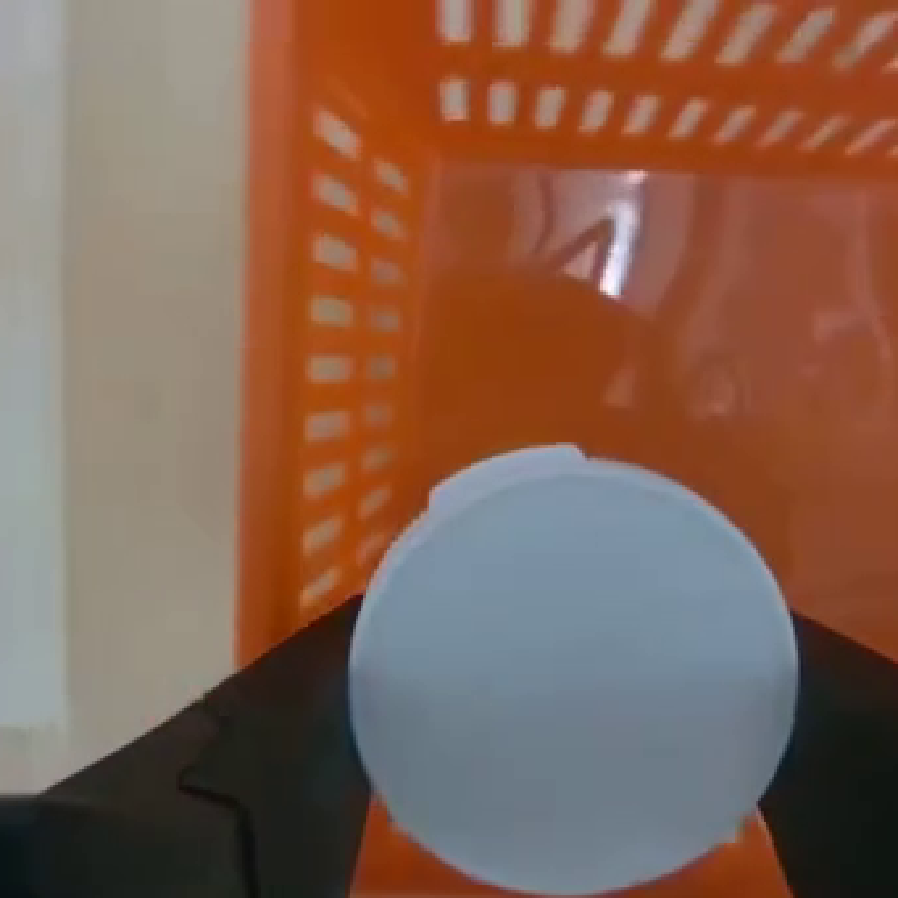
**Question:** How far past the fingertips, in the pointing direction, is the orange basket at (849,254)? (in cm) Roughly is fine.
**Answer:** 5 centimeters

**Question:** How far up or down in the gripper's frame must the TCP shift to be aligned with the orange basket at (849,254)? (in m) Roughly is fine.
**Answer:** 0.04 meters up

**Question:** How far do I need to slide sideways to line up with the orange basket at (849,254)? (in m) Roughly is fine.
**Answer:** 0.05 meters right

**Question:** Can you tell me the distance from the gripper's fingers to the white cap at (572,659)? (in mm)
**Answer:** 25 millimeters

